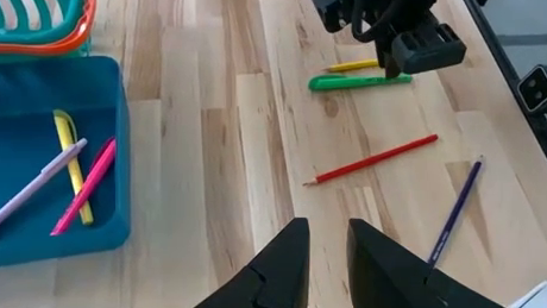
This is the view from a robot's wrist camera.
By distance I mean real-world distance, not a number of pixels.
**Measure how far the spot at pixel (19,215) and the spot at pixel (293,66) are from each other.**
Somewhere around 0.341 meters.

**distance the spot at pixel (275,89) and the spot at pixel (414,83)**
Looks like 0.184 meters.

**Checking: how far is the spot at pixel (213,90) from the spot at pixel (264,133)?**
Roughly 0.085 meters in a straight line.

